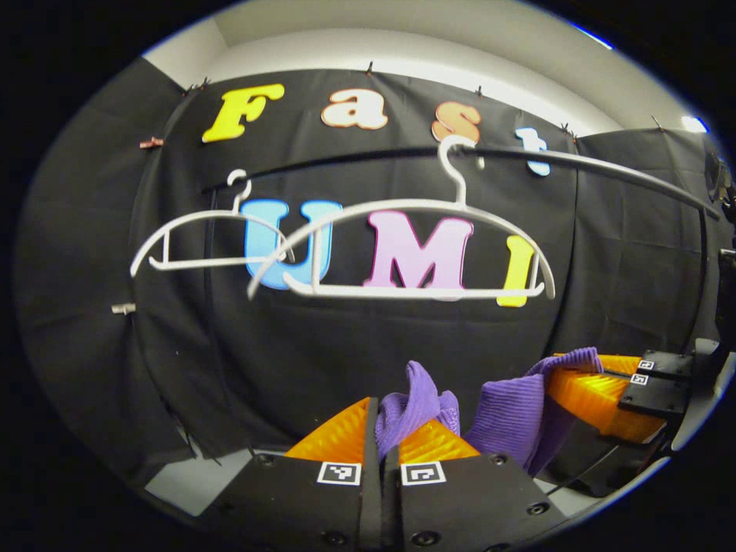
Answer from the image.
Which of the spot at pixel (486, 210) or the spot at pixel (400, 419) is the shorter distance from the camera?
Answer:
The spot at pixel (400, 419)
Which of the spot at pixel (514, 362) or the spot at pixel (509, 150) is the shorter distance from the camera?
Answer:
The spot at pixel (509, 150)
How far into the scene is the spot at pixel (269, 379), counting from the camera (mm)?
Answer:
779 millimeters
Looking at this photo, what's the depth of the spot at pixel (218, 442) (mm)?
Answer:
780 millimeters
